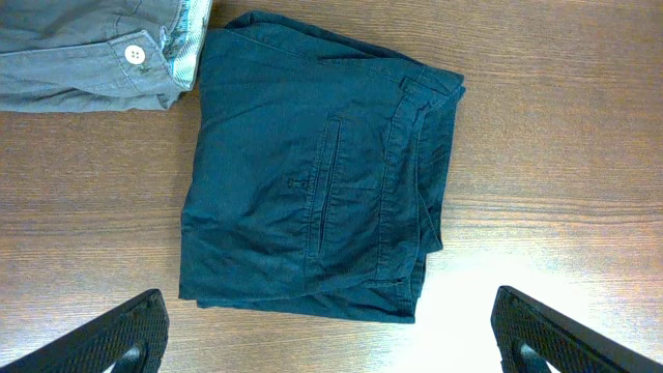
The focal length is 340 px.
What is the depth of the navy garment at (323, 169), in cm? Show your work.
Physical span ≈ 25.0 cm
Edges: (195, 155), (443, 184)
Span in the image = √((443 − 195)² + (184 − 155)²) = 250 px
Distance = focal length × physical span ÷ span in the image = 340 × 25.0 ÷ 250 = 34.0 cm
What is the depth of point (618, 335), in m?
0.415
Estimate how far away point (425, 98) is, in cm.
32.5
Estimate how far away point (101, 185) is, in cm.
32.3
